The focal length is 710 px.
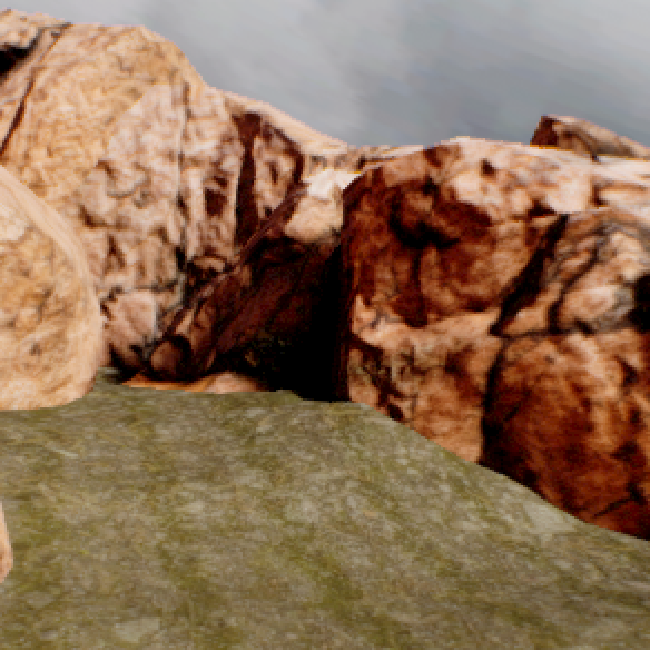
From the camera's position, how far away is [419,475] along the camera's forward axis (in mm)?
22046

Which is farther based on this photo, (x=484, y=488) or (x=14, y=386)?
(x=14, y=386)

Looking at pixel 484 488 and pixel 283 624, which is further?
pixel 484 488

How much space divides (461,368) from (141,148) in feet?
143

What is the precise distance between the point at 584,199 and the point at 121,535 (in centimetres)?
2004

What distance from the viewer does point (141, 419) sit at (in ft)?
79.8

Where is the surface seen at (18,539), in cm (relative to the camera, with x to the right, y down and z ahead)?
(-674, 475, 1492)

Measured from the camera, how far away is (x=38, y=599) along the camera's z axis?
12637 mm

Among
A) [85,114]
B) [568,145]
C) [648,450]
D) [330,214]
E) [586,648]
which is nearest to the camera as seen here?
[586,648]

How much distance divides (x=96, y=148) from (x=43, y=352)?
4034cm

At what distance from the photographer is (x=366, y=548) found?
17.4 metres

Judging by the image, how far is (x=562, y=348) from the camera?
2321 cm

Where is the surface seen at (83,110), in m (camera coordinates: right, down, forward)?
(-19.71, -16.60, 62.33)

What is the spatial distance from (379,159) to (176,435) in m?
30.0

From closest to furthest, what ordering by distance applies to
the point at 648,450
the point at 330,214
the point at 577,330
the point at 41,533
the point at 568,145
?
the point at 41,533 → the point at 648,450 → the point at 577,330 → the point at 330,214 → the point at 568,145

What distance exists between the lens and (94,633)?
11.7 m

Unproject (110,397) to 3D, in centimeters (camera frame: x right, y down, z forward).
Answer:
(-870, 310, 2862)

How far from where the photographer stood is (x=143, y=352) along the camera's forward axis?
51.9m

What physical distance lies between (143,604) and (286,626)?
9.28ft

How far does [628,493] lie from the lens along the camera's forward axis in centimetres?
2121

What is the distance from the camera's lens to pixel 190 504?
18186mm

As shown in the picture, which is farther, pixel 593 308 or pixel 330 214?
pixel 330 214

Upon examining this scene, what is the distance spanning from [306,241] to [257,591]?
24189mm
